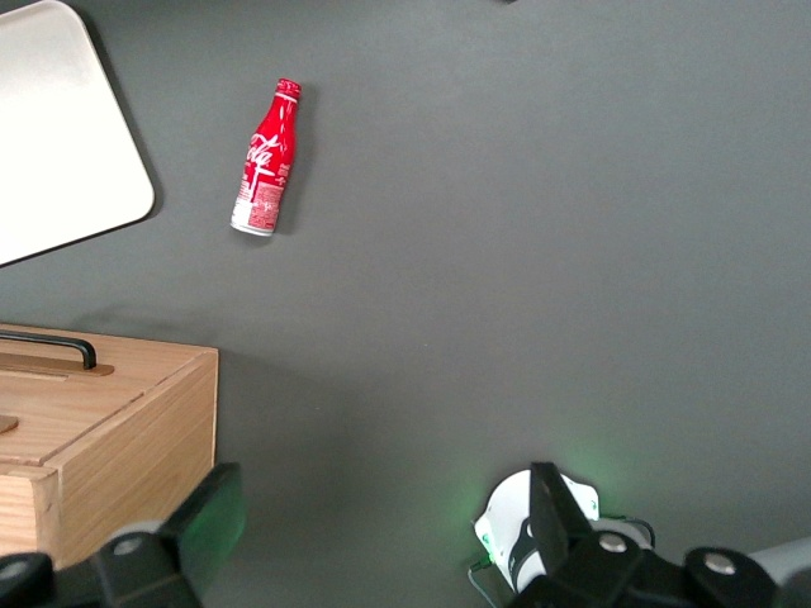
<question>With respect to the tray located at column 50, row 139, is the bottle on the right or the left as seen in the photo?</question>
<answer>Right</answer>
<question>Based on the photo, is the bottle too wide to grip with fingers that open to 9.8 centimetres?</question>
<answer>No</answer>
